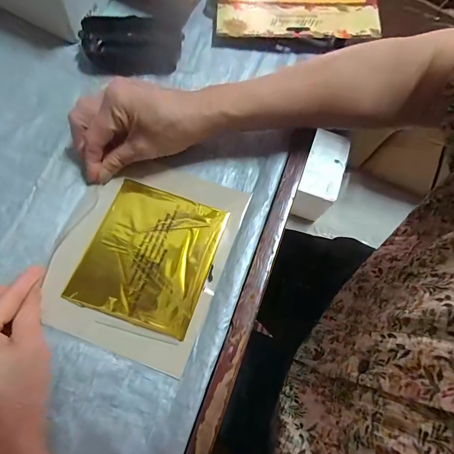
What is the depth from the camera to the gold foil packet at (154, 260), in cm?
32.7
